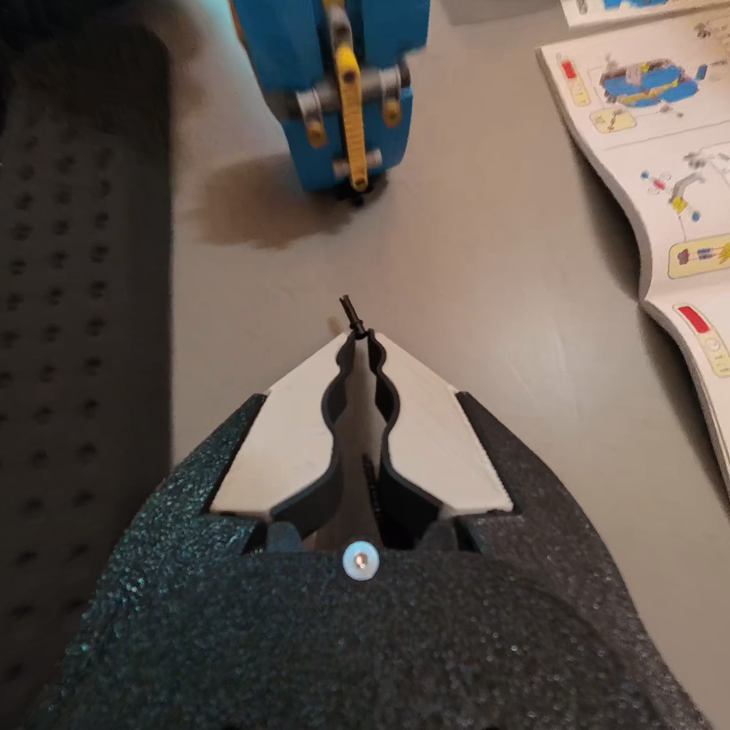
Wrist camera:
The estimated depth of the spot at pixel (323, 424) from the camera is 8 centimeters.
Looking through the camera, the spot at pixel (552, 292) is about 17 centimeters away.
The estimated distance from the spot at pixel (507, 237) to the spot at pixel (264, 59) is 14 centimeters.
From the spot at pixel (592, 280) to the spot at pixel (323, 424) it is 17 centimeters.
Looking through the camera, the spot at pixel (6, 414) is about 15 centimeters away.
